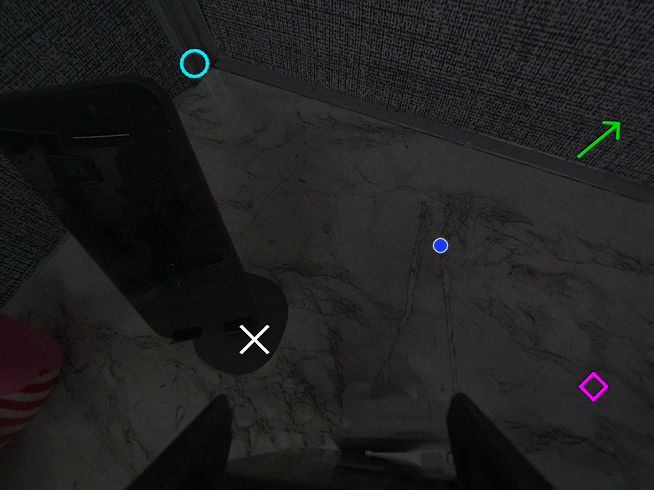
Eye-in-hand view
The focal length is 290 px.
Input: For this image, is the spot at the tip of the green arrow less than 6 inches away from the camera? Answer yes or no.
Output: No
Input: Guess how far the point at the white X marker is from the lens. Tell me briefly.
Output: Maybe 9.9 inches.
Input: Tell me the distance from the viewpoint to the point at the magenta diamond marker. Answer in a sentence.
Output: I'd estimate 8.5 inches.
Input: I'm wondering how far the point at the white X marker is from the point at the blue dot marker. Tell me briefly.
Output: Around 7.5 inches.
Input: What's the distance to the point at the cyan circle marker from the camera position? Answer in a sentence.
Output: It's 17.3 inches away.
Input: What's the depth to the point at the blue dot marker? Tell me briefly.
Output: Estimated at 10.7 inches.
